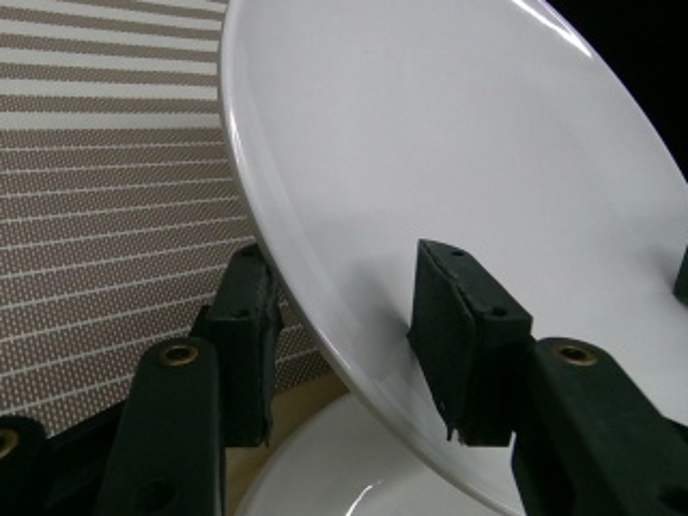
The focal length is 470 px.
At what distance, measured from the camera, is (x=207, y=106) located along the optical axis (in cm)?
26.8

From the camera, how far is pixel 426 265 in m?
0.093

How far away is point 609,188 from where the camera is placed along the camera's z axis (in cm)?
20.0

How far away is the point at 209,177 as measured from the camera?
0.788 feet

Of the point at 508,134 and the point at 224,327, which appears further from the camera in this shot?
the point at 508,134

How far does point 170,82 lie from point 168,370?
0.242 m

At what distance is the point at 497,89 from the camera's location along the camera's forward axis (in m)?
0.184

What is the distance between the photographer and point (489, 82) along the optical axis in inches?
7.19

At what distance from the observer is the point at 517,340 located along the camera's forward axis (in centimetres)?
7.4

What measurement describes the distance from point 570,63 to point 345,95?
0.422ft

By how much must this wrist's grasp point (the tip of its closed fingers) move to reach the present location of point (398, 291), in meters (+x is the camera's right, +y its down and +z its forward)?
(0.011, 0.000, -0.003)

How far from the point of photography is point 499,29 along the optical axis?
192 millimetres

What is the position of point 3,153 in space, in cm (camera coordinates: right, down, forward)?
(-14.8, -4.5, 19.1)

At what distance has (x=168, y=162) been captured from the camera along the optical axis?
0.232 metres

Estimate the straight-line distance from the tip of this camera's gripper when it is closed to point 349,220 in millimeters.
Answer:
17

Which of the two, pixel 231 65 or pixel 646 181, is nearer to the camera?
pixel 231 65

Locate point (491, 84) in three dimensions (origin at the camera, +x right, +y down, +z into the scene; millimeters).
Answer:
(56, -66, 183)

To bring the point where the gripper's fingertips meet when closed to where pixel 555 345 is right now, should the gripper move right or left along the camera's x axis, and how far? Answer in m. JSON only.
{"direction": "right", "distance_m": 0.031}

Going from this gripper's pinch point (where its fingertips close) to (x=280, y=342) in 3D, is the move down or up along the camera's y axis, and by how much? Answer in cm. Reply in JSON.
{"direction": "down", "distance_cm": 3.1}

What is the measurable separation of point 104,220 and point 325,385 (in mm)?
123

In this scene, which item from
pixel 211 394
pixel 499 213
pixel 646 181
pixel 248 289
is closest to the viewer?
pixel 211 394

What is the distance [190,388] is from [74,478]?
19 mm

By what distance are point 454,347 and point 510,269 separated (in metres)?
0.083

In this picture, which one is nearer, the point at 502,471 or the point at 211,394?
the point at 211,394

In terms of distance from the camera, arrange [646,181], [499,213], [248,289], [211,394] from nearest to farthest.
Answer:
[211,394], [248,289], [499,213], [646,181]

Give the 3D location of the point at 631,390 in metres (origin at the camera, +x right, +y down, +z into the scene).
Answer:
(0.038, 0.017, 0.064)

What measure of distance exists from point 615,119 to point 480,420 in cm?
18.3
